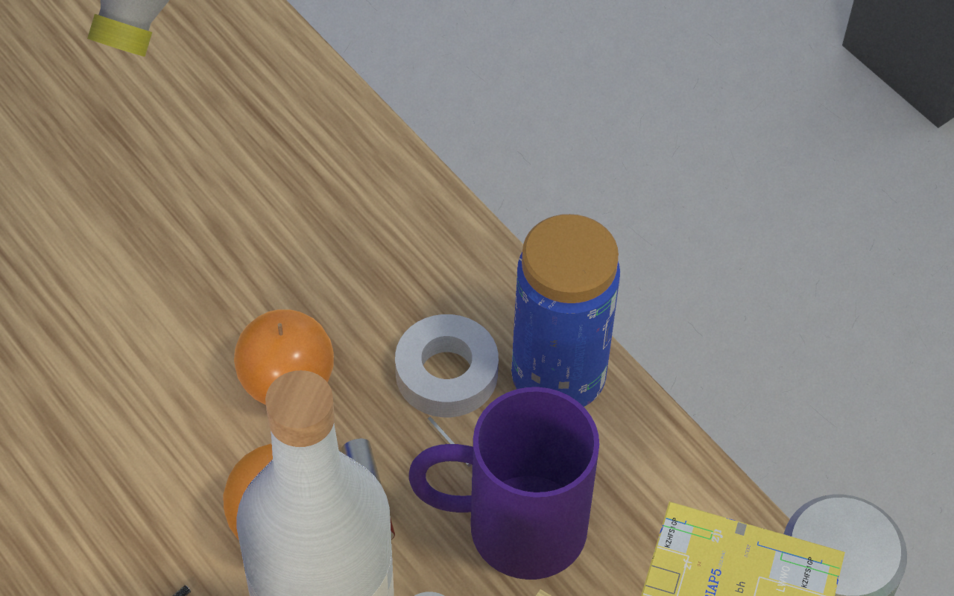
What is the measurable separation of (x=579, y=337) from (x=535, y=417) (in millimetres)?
55

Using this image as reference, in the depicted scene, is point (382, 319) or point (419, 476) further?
point (382, 319)

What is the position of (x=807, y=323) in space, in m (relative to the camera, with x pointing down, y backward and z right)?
(0.028, -2.100, 0.362)

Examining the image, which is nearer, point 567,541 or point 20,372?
point 567,541

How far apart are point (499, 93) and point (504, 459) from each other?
46.40 inches

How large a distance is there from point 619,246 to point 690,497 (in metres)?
1.001

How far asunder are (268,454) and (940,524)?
1049 millimetres

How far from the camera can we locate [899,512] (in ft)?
6.471

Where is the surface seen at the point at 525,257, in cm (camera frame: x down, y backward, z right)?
(-2.3, -110.0, 2.8)

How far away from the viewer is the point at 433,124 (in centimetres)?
224.8

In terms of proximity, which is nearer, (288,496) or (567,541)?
(288,496)

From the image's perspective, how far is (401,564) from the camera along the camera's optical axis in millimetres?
1142

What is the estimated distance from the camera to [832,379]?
6.760 ft

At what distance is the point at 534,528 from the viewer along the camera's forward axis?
3.551 feet

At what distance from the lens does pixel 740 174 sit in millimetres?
2213

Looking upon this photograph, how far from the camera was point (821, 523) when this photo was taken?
1.025 metres

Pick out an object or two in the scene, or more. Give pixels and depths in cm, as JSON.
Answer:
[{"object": "bottle", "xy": [312, 505], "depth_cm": 90.2}, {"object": "jar", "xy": [565, 307], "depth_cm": 110.1}]

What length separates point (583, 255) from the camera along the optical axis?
3.610ft
